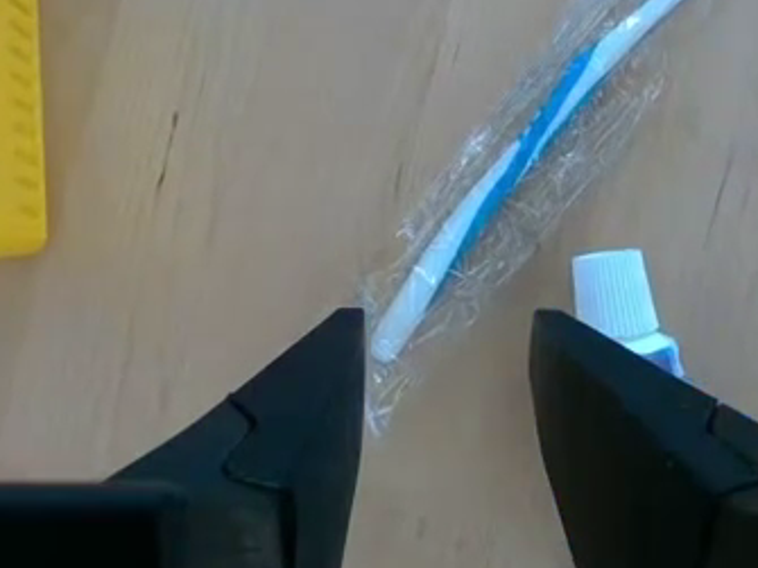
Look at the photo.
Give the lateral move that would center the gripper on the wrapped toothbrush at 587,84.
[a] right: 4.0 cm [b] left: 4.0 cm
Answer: a
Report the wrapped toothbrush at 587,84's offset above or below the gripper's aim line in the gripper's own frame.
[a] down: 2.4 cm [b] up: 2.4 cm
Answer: b
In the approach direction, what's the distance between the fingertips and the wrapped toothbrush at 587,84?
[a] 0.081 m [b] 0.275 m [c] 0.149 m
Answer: a
